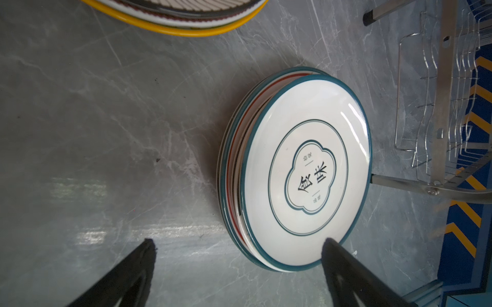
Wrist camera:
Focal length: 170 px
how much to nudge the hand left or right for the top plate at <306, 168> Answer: right 69 millimetres
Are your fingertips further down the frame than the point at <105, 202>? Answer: yes
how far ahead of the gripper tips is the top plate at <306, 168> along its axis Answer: 91 millimetres
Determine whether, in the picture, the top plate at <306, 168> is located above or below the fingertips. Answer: above
